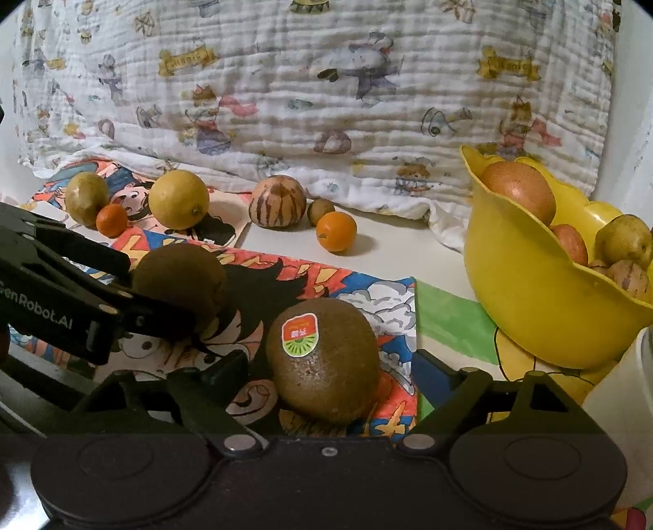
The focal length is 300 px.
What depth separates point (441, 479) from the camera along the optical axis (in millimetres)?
44

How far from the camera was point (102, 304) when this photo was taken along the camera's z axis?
3.25 inches

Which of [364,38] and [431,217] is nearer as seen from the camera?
[364,38]

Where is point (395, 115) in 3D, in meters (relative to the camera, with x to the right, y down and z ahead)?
(0.059, -0.151, 0.245)

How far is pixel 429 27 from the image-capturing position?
0.595 feet

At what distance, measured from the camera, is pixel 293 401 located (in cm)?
13.1

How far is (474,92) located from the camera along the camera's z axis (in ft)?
0.69

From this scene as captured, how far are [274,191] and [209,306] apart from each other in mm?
130

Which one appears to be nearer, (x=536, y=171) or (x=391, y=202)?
(x=536, y=171)

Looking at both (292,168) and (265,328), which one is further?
(292,168)

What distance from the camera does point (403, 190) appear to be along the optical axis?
295mm

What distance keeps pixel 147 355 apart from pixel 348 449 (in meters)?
0.16

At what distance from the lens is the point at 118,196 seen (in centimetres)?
28.9

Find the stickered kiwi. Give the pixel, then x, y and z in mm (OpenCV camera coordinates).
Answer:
(325, 361), at (-2, 35, 129)

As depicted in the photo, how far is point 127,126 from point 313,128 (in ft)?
0.79

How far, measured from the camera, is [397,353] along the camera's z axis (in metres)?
0.17

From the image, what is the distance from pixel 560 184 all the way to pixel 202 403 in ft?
1.14

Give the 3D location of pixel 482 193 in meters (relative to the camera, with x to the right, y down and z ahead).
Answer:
(0.095, -0.055, 0.170)
